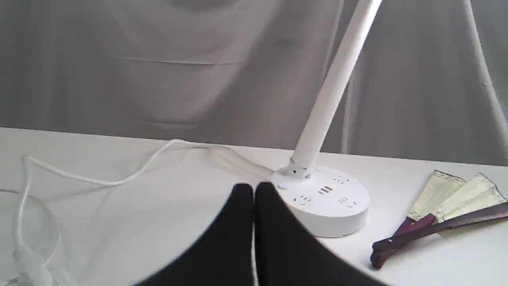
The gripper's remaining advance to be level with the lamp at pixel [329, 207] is 30.3cm.
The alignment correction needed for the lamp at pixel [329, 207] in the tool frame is 10.7cm to the right and 19.9cm down.
